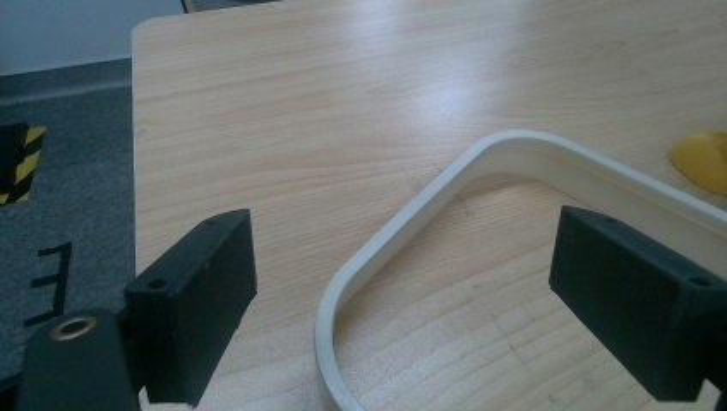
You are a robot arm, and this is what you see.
From the camera, how far is pixel (343, 232)?
A. 7.7 in
B. 3.9 in
A. 7.7 in

From the camera, how far is pixel (194, 86)?
A. 10.9 in
B. 20.4 in
A. 10.9 in

From the camera, how far is pixel (88, 324)?
A. 3.6 in
B. 1.0 in
C. 2.4 in
D. 1.5 in
C. 2.4 in

From the camera, how far is pixel (534, 127)?
A. 6.2 in
B. 10.1 in
B. 10.1 in

From the camera, how far is pixel (14, 182)?
A. 77.0 in
B. 39.3 in
B. 39.3 in

From the camera, how far is pixel (415, 386)?
A. 5.8 in
B. 17.2 in
C. 10.0 in
A. 5.8 in

distance camera pixel (67, 297)
A. 31.7 in
B. 15.3 in
A. 31.7 in

